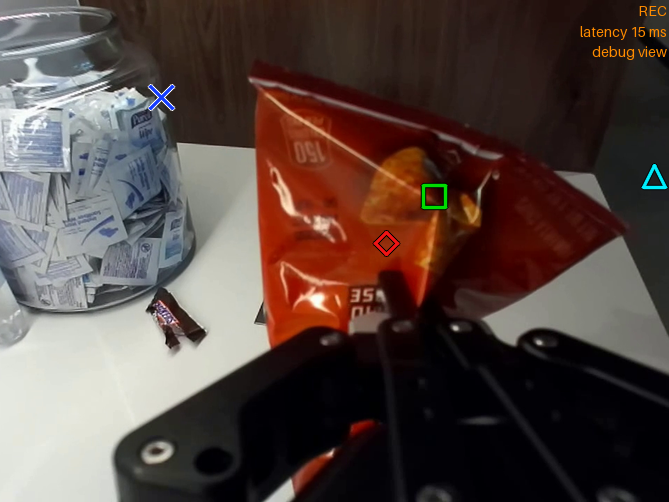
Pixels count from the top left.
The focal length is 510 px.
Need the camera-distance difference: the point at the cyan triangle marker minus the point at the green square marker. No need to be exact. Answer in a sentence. From the viewpoint, the point at the cyan triangle marker is farther than the point at the green square marker by approximately 239 cm.
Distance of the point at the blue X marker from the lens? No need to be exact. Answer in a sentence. In camera coordinates, the point at the blue X marker has a depth of 52 cm.
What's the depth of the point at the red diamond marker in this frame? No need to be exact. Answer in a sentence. The point at the red diamond marker is at a depth of 16 cm.
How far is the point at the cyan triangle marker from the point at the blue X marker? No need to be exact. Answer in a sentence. The vector from the point at the cyan triangle marker to the point at the blue X marker has a length of 265 cm.
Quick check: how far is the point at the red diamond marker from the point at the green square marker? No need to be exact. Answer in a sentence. A string stretched from the point at the red diamond marker to the point at the green square marker would measure 2 cm.
